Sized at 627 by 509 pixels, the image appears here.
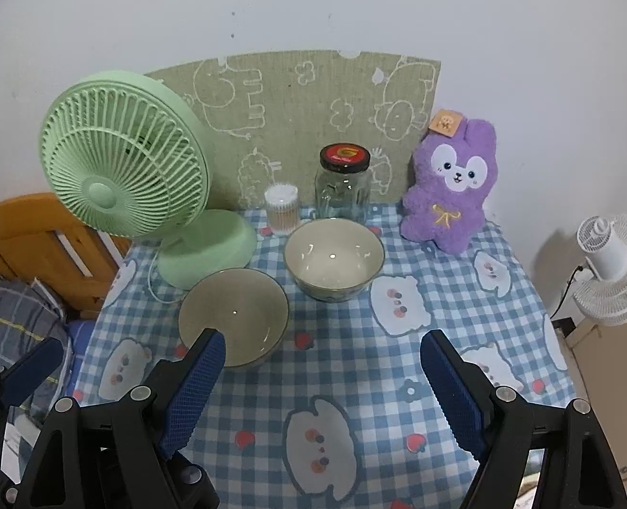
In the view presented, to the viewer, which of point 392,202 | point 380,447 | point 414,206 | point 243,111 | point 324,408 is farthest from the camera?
point 392,202

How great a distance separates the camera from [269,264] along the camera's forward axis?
0.441 m

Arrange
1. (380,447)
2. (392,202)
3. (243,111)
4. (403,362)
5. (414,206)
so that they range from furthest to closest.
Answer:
(392,202) > (414,206) > (243,111) > (403,362) > (380,447)

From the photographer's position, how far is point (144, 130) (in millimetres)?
201

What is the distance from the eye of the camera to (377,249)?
14.66 inches

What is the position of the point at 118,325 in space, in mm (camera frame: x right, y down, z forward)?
(-294, 105, 361)

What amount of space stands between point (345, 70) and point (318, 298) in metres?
0.321

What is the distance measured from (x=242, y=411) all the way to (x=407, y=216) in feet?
1.235

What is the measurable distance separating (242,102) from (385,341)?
15.49 inches

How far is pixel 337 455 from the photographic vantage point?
255 millimetres

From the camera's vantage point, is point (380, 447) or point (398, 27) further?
point (398, 27)

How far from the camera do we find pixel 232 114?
404mm

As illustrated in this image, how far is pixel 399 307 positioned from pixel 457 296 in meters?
0.095

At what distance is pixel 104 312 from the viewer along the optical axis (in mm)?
374

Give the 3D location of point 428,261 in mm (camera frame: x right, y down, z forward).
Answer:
(177, 11, 429)

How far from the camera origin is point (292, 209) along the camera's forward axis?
17.69 inches

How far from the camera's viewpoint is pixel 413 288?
40.3cm

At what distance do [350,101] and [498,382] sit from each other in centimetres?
44.4

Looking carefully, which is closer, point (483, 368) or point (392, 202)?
point (483, 368)

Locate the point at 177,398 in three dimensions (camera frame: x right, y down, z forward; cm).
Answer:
(-4.0, 4.2, 7.2)

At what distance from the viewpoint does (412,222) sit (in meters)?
0.447

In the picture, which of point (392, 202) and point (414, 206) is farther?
point (392, 202)

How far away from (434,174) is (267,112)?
267 mm
